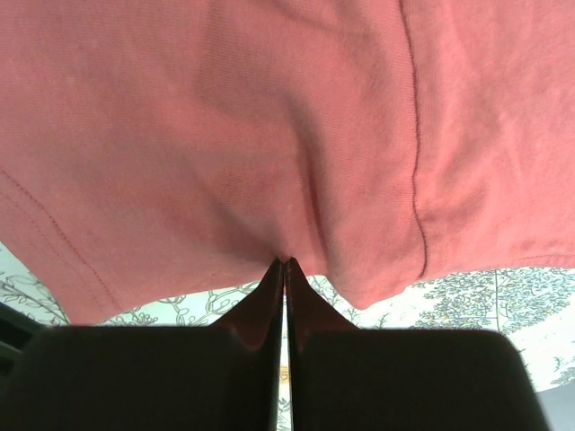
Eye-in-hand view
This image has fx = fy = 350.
which is nearer, the spot at pixel column 255, row 266 or the spot at pixel column 208, row 103
Options: the spot at pixel column 255, row 266 | the spot at pixel column 208, row 103

the spot at pixel column 208, row 103

What's the distance to the spot at pixel column 452, row 232 from the camera position?
Options: 19.6 cm | 13.9 cm | 27.7 cm

13.9 cm

Is the spot at pixel column 516, row 185 or the spot at pixel column 541, row 40 the nearer one?
Options: the spot at pixel column 516, row 185 | the spot at pixel column 541, row 40

the spot at pixel column 541, row 40

Give me the range from the camera to the spot at pixel column 9, row 206.
Options: 12.0 cm | 5.8 cm | 2.8 cm

12.0 cm

How far from the camera would you say the spot at pixel column 209, row 125 is?
Options: 16.8 cm | 10.9 cm | 25.9 cm

10.9 cm

